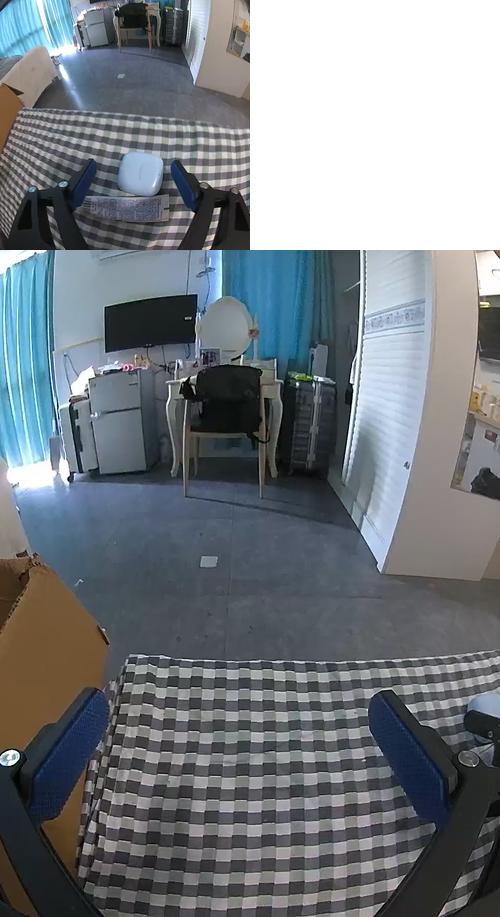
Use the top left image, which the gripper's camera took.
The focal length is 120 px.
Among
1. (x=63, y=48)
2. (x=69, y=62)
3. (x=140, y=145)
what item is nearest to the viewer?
(x=140, y=145)

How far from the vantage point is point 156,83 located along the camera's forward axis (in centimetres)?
101.8

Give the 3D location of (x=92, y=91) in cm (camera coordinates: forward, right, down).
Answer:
(107.7, -31.2, -32.0)

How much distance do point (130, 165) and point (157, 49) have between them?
1.90 meters

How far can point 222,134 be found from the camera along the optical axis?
0.13 meters

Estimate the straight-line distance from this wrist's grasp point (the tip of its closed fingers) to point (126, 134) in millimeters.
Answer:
43

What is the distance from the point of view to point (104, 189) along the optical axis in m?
0.13

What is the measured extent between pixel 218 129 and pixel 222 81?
42.92 inches

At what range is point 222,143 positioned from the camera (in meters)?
0.12

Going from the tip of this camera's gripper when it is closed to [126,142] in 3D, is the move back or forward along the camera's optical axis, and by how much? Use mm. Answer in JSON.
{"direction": "forward", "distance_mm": 28}

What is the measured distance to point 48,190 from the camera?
0.06 metres

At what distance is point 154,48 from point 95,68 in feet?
3.17

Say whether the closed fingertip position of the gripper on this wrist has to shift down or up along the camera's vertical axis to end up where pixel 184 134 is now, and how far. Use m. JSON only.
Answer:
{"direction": "up", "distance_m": 0.028}

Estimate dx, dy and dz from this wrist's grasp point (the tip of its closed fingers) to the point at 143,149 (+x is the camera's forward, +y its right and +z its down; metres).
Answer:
(0.019, 0.013, -0.010)

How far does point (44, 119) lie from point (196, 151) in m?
0.27

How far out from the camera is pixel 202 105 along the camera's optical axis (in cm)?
81.0

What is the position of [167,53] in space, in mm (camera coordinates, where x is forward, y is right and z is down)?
(1410, 593, -1042)

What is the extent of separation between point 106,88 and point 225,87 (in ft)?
3.86

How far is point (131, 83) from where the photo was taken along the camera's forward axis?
1052 mm

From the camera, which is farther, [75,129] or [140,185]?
[75,129]

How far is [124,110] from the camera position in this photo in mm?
875

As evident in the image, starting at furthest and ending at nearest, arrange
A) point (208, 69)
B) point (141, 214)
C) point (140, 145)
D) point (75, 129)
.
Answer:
point (208, 69) > point (75, 129) > point (140, 145) > point (141, 214)

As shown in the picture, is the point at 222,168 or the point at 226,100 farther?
the point at 226,100

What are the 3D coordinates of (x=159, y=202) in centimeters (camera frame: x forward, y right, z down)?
(10.1, 3.5, 8.1)

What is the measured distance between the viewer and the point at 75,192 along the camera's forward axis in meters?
0.07

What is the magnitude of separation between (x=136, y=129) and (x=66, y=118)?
5.02 inches

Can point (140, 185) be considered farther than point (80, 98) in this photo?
No
